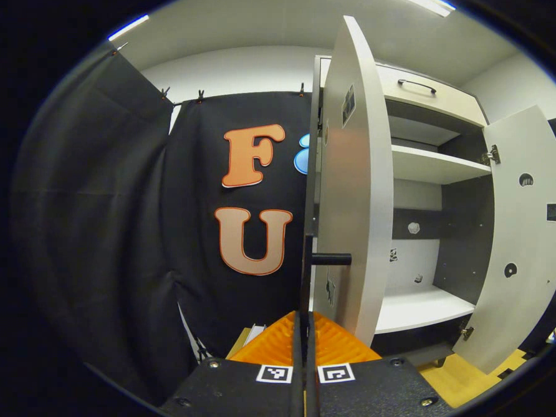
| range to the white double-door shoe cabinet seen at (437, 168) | 39.2 cm |
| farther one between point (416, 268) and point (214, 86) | point (214, 86) |
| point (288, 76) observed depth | 85.5 cm |
